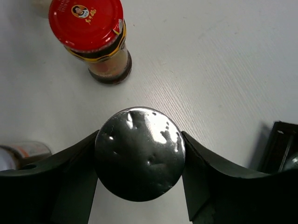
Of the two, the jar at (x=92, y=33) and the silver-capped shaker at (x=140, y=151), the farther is the jar.
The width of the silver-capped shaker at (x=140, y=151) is 5 cm.
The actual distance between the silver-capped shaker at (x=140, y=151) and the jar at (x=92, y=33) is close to 11 cm.
